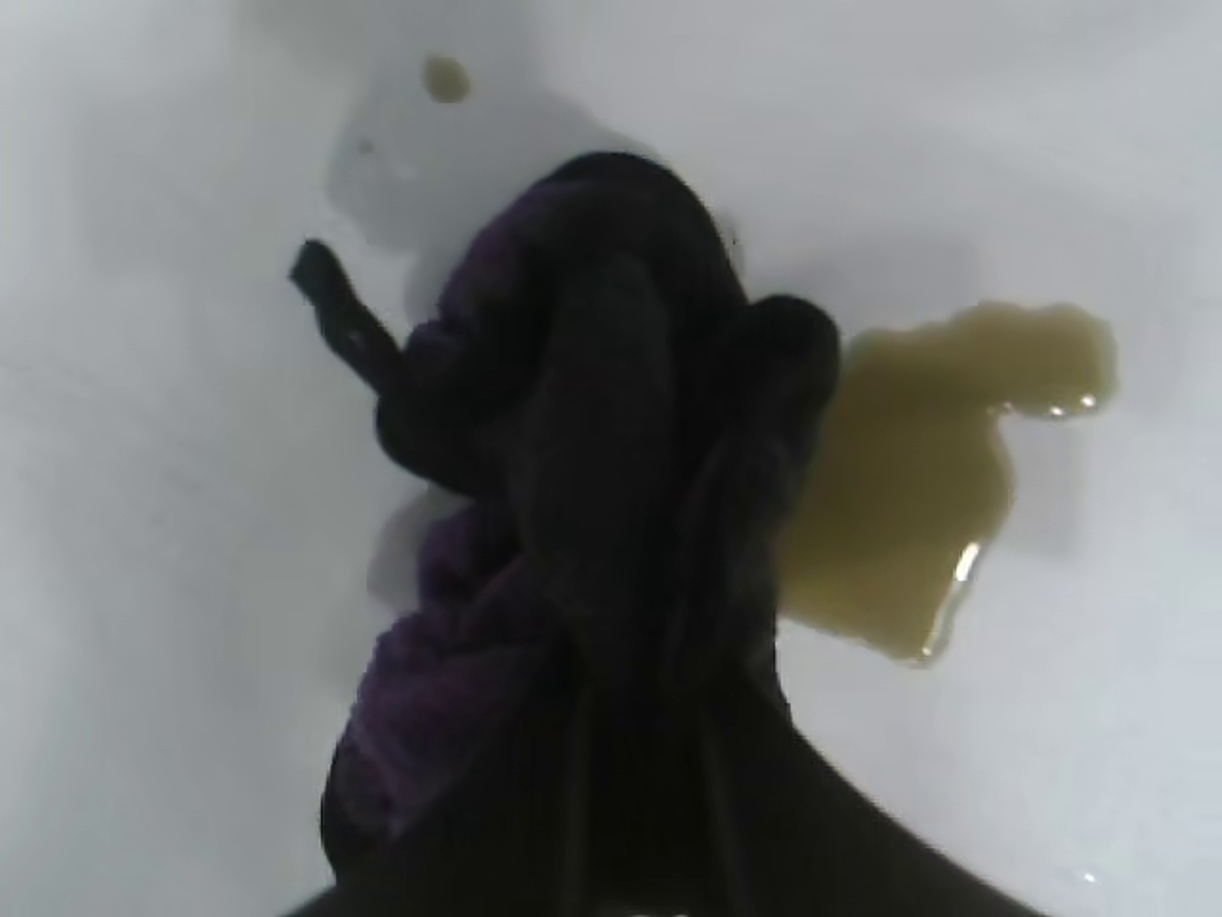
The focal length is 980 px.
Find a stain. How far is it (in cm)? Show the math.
Location: (905, 501)
Edge pixels: (810, 621), (1022, 308)
Apparent span = sqrt((1022 - 810)^2 + (621 - 308)^2) = 378 px
Physical span: about 6.0 cm
Distance = focal length * physical span / apparent span = 980 * 6.0 / 378 = 15.6 cm
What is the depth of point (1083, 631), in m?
0.153
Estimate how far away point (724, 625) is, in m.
0.103
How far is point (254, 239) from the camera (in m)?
0.182
